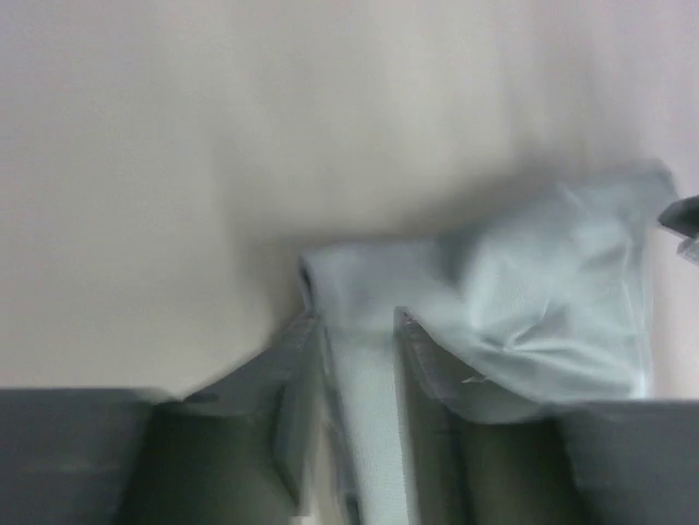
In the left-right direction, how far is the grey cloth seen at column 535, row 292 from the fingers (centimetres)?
right 9.9
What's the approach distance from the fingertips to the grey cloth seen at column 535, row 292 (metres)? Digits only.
0.060
